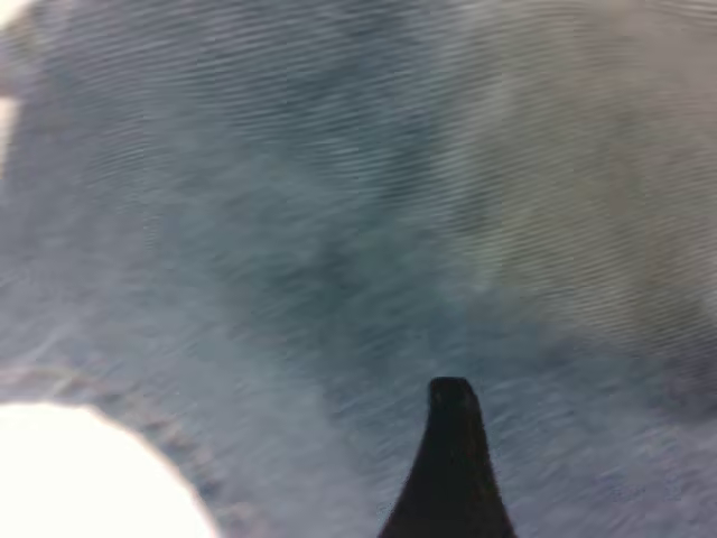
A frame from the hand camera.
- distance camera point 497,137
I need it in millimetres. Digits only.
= 139
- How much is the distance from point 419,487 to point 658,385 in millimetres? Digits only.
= 91
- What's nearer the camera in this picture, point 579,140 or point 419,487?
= point 419,487
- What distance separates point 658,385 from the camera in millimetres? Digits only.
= 159
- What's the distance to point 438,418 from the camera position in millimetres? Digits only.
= 109
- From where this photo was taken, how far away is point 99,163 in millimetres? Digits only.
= 151
